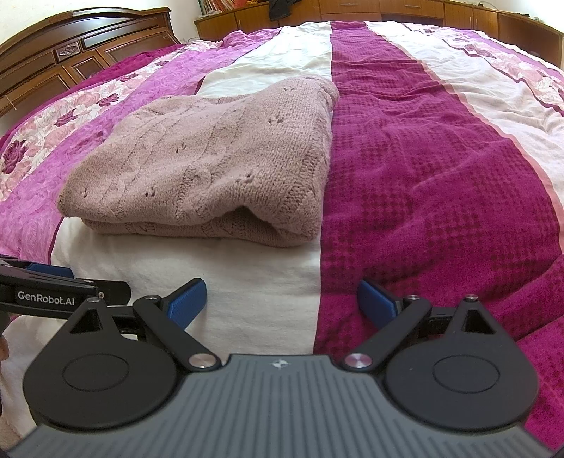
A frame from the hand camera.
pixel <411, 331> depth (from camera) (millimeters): 68
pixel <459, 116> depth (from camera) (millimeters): 226
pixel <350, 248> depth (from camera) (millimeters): 158
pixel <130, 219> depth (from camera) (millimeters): 166
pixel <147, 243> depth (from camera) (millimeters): 186
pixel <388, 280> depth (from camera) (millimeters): 147
